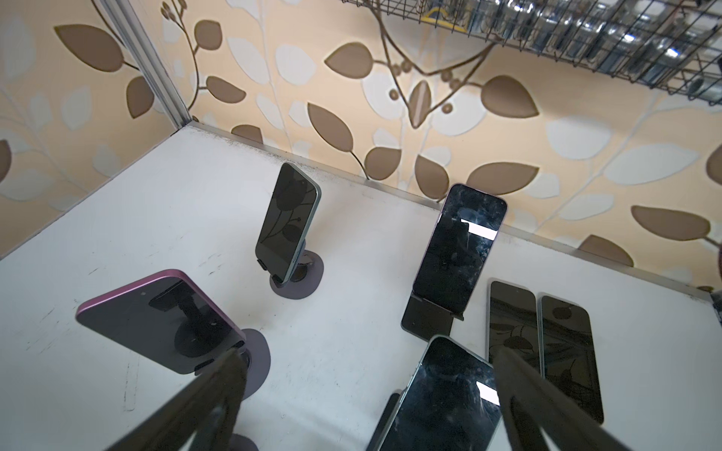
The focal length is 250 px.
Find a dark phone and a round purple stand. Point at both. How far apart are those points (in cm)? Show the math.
Dark phone: at (568, 343), depth ≈ 36.7 cm
Round purple stand: at (297, 290), depth ≈ 40.1 cm
Offset in the image plane ≈ 40.7 cm
Depth offset = 40.1 − 36.7 = 3.4 cm
Distance = √(offset in the image plane² + depth offset²) = √(40.7² + 3.4²) = 40.8 cm
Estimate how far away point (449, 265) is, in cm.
32.1
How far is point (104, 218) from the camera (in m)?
0.460
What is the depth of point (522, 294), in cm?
40.6
